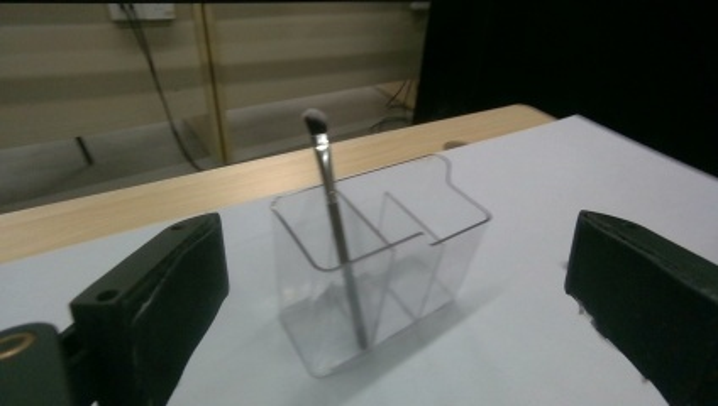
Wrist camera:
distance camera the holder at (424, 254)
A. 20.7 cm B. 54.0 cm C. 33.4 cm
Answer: A
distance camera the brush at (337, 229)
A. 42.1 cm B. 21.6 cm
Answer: B
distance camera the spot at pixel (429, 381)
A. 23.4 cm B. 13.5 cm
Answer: A
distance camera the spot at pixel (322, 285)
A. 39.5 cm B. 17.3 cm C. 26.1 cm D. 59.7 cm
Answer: B
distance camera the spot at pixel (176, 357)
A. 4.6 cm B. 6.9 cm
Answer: B
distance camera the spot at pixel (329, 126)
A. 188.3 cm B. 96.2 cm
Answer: A
